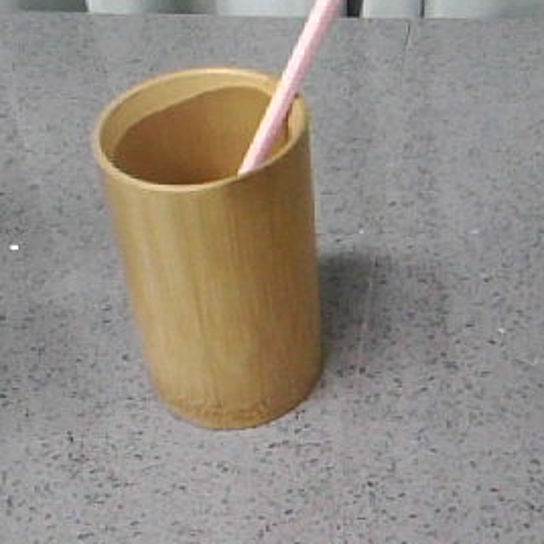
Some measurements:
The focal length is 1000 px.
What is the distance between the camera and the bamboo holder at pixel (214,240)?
approximately 34.8 centimeters
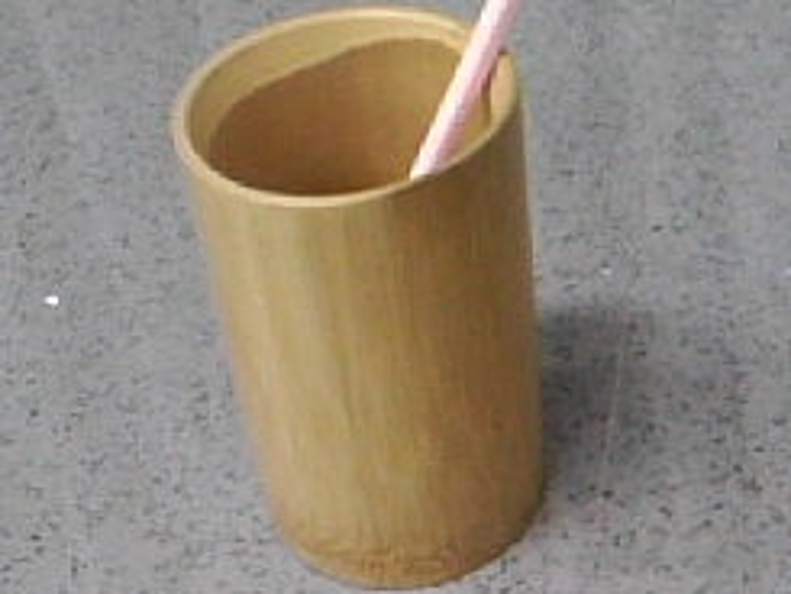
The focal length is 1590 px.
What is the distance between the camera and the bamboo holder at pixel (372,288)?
approximately 34.7 centimeters
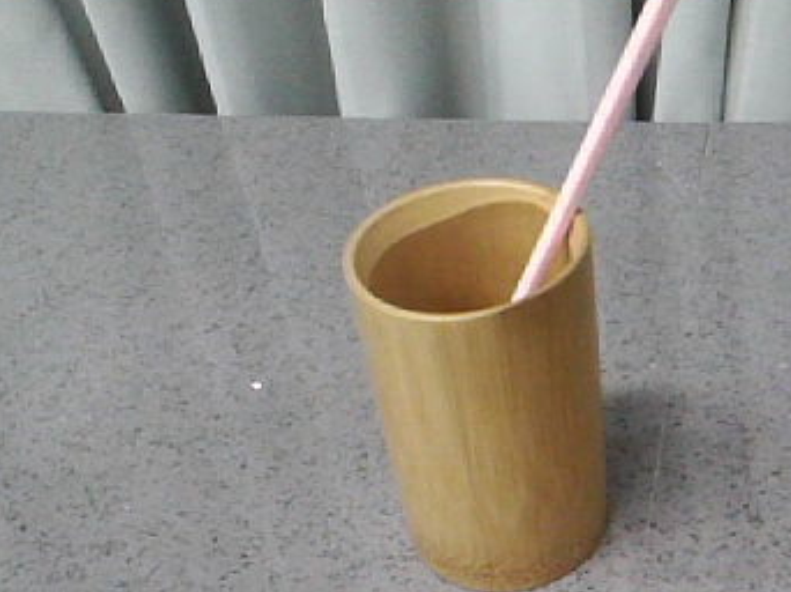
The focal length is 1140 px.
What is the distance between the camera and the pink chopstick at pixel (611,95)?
approximately 34.8 centimeters
